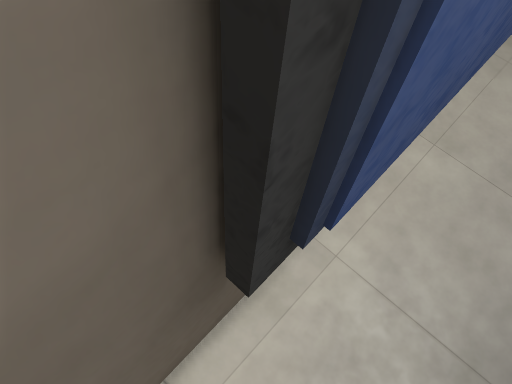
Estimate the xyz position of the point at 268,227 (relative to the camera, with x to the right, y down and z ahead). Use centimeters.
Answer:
(1.4, 3.9, 47.8)

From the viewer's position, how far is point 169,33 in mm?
296

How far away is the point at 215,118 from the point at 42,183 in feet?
0.585

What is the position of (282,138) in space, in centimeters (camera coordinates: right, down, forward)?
(2.0, -4.1, 33.0)

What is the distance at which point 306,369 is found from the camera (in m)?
1.077

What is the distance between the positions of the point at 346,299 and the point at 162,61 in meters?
0.994

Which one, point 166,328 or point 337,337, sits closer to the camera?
point 166,328

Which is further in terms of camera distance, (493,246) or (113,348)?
(493,246)

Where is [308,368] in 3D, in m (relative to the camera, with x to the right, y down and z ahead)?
(0.131, 0.442, 1.078)

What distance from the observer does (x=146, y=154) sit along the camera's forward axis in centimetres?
36.9

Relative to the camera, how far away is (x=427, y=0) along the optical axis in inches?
11.50

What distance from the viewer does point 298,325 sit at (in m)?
1.129

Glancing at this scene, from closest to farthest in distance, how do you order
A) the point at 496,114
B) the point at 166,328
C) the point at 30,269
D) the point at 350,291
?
the point at 30,269 < the point at 166,328 < the point at 350,291 < the point at 496,114

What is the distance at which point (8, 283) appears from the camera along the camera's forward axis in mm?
336

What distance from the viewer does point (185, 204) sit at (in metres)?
0.495

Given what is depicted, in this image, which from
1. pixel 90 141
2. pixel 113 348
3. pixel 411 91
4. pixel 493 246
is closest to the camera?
pixel 90 141

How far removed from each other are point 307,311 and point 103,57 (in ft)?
3.272

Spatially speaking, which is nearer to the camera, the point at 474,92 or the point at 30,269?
the point at 30,269

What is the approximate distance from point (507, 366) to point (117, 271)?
1082mm

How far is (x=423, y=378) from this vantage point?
42.58 inches

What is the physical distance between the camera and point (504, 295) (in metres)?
1.200

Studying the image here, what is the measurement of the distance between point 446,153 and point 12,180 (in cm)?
140.7

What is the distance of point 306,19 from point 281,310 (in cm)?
99.7
